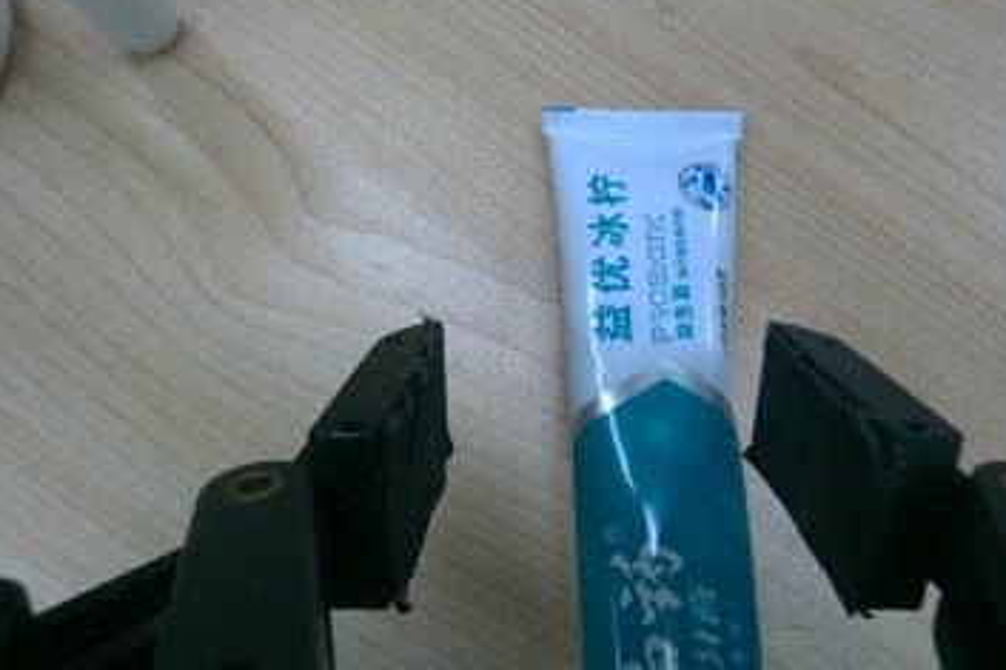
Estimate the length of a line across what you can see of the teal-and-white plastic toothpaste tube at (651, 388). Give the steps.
True span ≈ 3.1 cm
Endpoints: (569, 392), (729, 386)
Span in pixels = √((729 − 569)² + (392 − 386)²) = 160 px
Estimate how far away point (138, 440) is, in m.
0.132
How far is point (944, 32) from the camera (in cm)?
16.3
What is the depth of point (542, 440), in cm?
13.5
